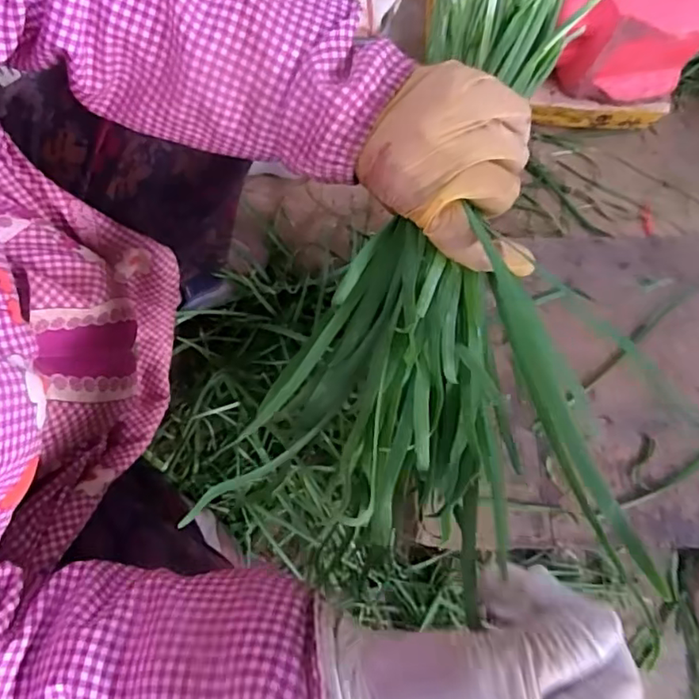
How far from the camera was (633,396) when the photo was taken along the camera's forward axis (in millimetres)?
590

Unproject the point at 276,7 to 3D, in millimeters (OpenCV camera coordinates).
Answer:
(-42, -193, 298)

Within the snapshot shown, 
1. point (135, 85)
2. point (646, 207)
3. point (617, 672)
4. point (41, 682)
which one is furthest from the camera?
point (646, 207)

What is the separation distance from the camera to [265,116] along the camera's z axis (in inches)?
12.65

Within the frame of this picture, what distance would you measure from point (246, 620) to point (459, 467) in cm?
12.9

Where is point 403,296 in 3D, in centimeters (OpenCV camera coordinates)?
(2.5, -2.8, 29.6)

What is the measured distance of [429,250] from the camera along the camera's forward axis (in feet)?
0.993

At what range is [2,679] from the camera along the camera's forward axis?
0.909ft

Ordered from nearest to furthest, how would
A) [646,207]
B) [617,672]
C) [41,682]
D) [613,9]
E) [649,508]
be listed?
[617,672] < [41,682] < [649,508] < [613,9] < [646,207]

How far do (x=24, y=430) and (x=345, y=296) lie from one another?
0.588ft

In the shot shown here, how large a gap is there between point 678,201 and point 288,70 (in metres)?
0.765

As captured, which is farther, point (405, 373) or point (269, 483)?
point (269, 483)

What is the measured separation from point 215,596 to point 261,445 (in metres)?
0.402

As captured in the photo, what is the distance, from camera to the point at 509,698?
0.241 metres

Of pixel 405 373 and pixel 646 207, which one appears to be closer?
pixel 405 373

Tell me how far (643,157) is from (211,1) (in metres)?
0.773

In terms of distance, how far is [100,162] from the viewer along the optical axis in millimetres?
377

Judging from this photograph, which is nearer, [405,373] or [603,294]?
[405,373]

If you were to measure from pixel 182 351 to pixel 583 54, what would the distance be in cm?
64.4

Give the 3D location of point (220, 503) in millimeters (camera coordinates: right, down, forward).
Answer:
(-165, 188, 707)

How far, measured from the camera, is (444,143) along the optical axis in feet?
0.940

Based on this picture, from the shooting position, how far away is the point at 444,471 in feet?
0.976

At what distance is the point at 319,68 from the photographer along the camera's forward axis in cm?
30.0
